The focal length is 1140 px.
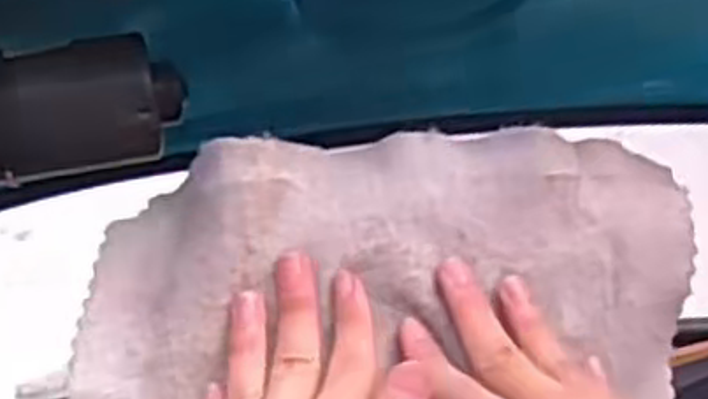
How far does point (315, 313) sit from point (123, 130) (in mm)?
118

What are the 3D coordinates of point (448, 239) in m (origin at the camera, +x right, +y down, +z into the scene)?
(0.043, 0.018, 0.509)

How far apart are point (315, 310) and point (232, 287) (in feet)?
0.122

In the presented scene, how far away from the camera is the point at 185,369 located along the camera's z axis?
19.38 inches

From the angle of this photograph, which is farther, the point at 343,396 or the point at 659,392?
the point at 659,392

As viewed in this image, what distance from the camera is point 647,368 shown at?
1.688ft

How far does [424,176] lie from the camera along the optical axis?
517mm

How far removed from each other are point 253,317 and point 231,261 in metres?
0.027

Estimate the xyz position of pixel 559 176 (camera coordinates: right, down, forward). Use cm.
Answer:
(9.5, -1.1, 52.3)

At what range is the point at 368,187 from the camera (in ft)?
1.673

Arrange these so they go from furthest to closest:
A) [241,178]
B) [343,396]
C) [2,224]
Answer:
[2,224], [241,178], [343,396]

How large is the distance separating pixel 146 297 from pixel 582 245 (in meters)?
0.196

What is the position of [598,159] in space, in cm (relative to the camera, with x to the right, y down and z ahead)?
(11.6, -1.9, 53.3)

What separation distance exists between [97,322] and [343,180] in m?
0.123

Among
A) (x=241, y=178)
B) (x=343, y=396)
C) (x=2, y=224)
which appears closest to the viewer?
(x=343, y=396)

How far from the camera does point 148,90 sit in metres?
0.516

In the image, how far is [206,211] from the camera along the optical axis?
1.653 feet

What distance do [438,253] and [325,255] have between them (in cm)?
5.0

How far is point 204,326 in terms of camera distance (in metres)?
0.495

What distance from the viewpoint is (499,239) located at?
1.668ft

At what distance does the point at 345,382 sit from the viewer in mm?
464

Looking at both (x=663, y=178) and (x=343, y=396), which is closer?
(x=343, y=396)

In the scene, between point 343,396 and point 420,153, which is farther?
point 420,153
